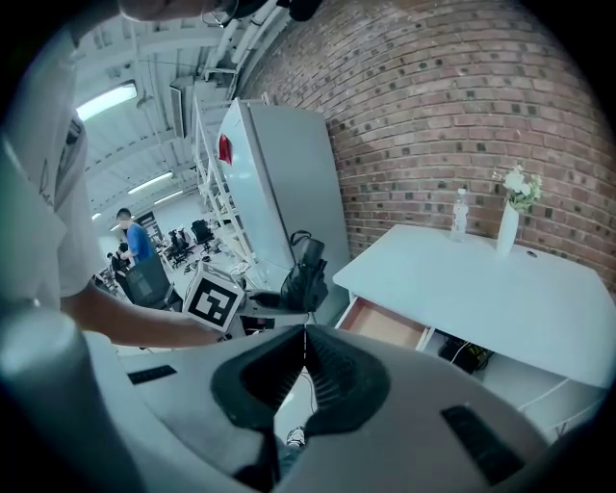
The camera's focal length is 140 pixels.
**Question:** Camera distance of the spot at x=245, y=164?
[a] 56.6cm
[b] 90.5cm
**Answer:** a

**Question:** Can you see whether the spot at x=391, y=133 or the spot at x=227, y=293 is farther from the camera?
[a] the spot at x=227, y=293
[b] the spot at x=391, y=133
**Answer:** b

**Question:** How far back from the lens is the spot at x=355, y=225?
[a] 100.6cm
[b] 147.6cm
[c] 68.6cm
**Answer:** a

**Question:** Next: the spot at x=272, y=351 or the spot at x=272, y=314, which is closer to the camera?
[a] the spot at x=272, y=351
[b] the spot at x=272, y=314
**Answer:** a

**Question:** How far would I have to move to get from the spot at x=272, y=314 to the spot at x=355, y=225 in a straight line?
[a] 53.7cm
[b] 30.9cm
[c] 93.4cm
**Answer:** c

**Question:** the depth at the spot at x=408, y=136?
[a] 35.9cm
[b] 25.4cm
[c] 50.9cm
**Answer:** c

